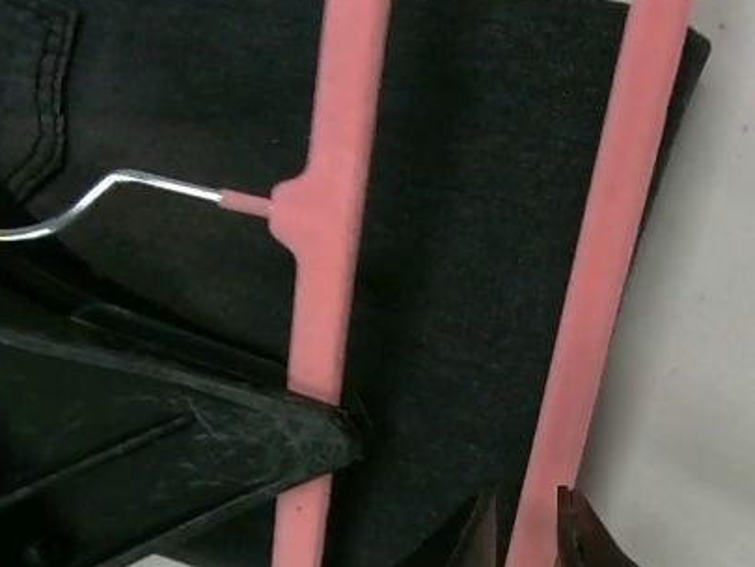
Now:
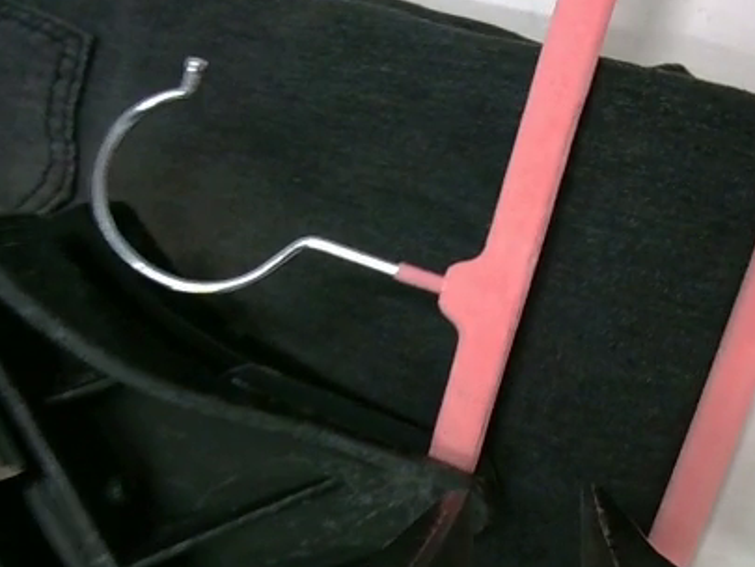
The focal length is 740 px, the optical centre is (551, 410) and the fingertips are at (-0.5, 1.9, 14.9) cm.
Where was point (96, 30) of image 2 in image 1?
[80, 8]
